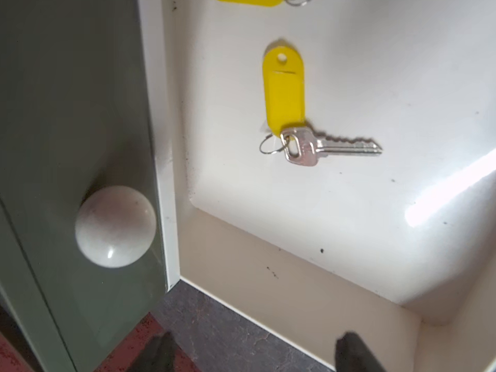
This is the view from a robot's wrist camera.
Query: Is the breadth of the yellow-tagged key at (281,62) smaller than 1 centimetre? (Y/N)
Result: N
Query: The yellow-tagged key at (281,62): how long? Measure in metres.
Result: 0.041
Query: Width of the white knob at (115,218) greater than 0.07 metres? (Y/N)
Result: N
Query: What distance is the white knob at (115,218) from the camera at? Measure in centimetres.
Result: 12.6
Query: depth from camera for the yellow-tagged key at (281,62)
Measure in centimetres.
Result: 17.8
